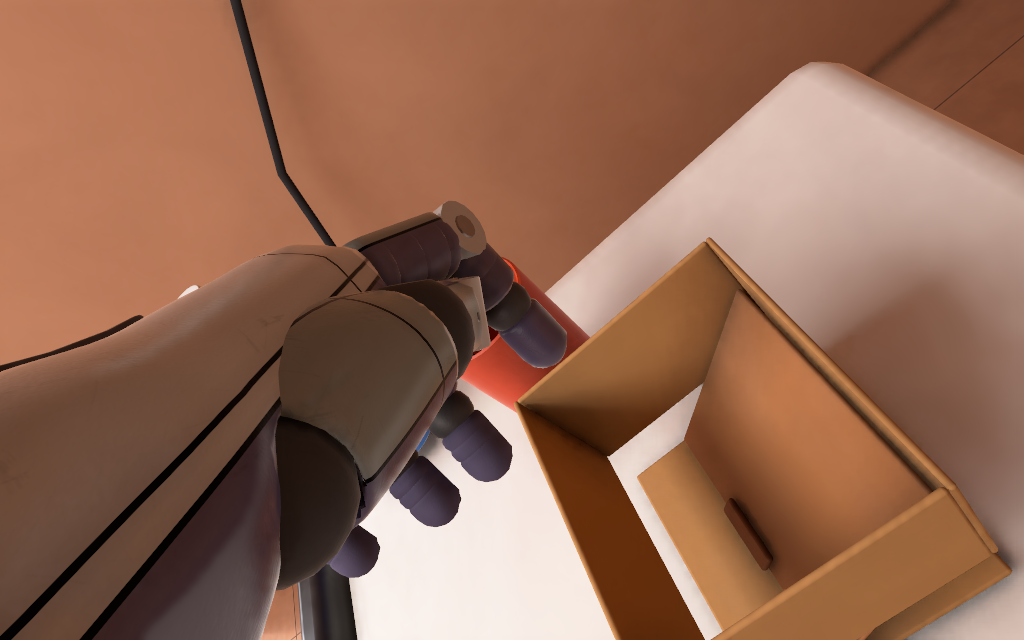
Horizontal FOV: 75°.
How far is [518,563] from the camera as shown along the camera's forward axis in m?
0.47

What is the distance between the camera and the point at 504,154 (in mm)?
1361

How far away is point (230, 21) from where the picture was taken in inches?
41.77

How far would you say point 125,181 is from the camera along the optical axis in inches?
45.82

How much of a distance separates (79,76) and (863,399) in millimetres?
1211

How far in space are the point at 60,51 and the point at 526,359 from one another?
116.5 cm

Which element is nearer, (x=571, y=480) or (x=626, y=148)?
(x=571, y=480)

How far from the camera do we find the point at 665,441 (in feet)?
1.44

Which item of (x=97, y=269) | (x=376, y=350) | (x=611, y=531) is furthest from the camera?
(x=97, y=269)

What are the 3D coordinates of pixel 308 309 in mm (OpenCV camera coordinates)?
(-30, -2, 99)

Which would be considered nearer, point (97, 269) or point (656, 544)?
point (656, 544)

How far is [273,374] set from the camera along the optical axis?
8.4 centimetres

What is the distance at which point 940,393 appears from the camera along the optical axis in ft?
1.15

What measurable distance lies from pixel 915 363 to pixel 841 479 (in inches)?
4.55

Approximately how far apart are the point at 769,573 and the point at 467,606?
22.3 cm

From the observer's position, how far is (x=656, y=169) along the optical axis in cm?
150.3

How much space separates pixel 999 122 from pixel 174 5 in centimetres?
148.3

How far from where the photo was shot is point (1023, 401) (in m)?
0.33

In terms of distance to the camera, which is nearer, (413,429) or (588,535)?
(413,429)

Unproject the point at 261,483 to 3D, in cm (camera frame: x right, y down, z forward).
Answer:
(-2.6, 1.7, 7.0)

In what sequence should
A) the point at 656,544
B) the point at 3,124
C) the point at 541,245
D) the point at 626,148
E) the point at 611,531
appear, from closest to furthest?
the point at 611,531
the point at 656,544
the point at 3,124
the point at 626,148
the point at 541,245

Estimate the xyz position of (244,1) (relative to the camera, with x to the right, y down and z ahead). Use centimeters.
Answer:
(-42.3, -50.3, 105.0)

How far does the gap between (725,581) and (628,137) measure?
47.12 inches
